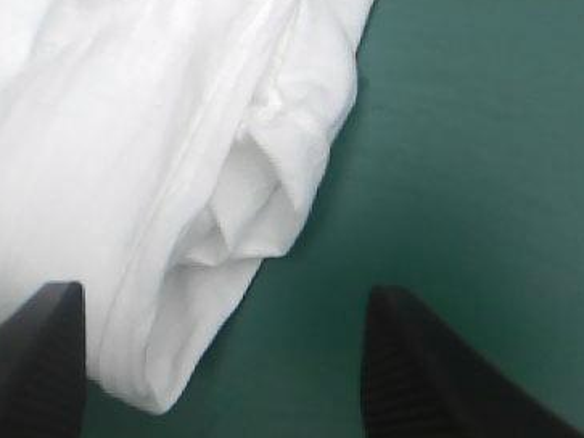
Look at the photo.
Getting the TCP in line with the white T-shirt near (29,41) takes 5.9 cm left and 1.2 cm up.
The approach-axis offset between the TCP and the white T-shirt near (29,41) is 13.7 cm.
